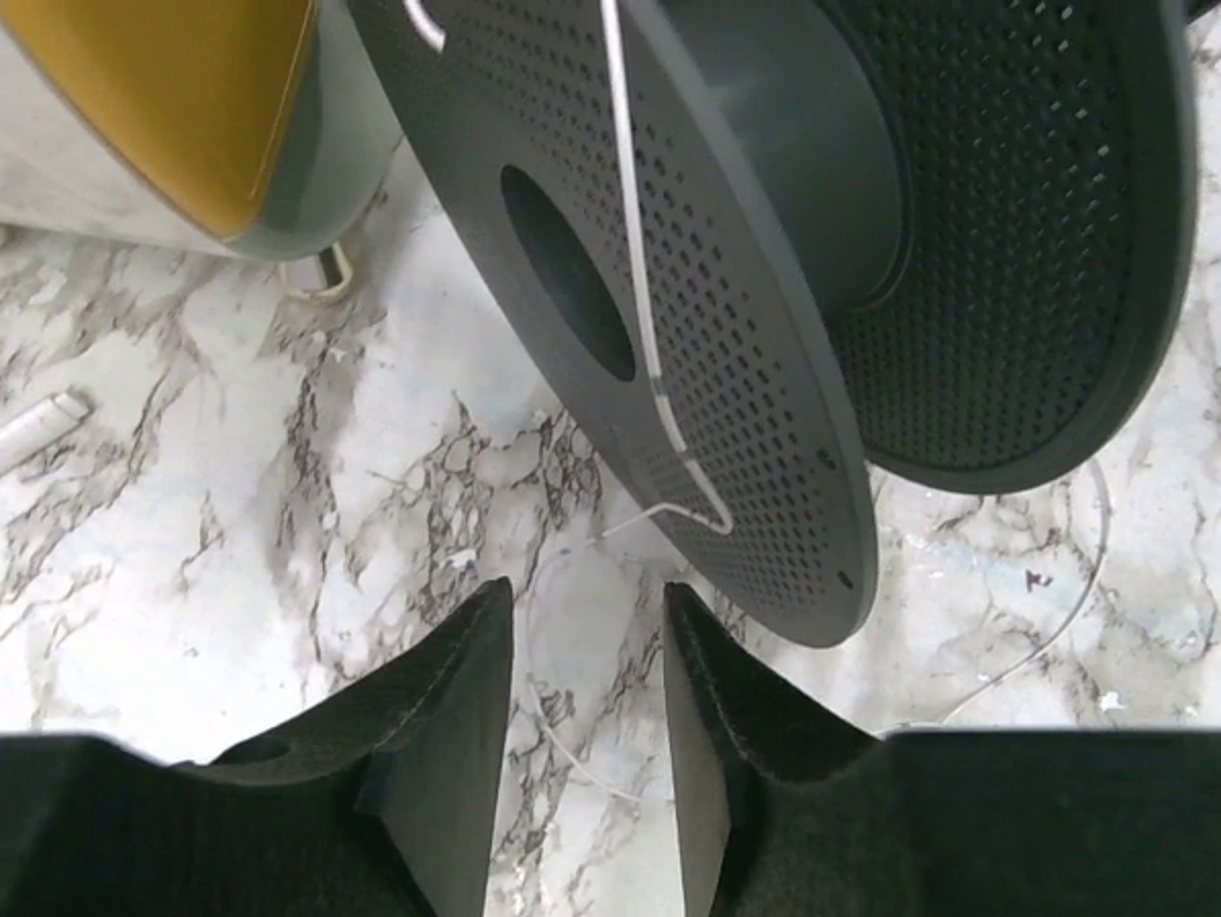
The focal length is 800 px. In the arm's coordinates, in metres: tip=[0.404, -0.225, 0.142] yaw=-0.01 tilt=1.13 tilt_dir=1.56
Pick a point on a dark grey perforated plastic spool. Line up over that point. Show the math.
Dark grey perforated plastic spool: at (764, 246)
Spot straight below the gripper: (603, 648)
Offset right in the picture ≈ 0.023 m
Offset up in the picture ≈ 0.031 m
Picture right, in the arm's axes = (cos(yaw), sin(yaw)) = (cos(-0.01), sin(-0.01)) = (1.000, -0.010)
Picture up, in the arm's axes = (-sin(yaw), cos(yaw)) = (0.010, 1.000)
Move = offset right × picture right + offset up × picture up = 0.023 × (1.000, -0.010) + 0.031 × (0.010, 1.000) = (0.023, 0.031) m
Goal = tip + move = (0.404, -0.225) + (0.023, 0.031) = (0.427, -0.194) m
Length of the move = √(0.023² + 0.031²) = 0.039 m
Already lined up (within 0.02 m)? 0.039 ≥ 0.02, so no
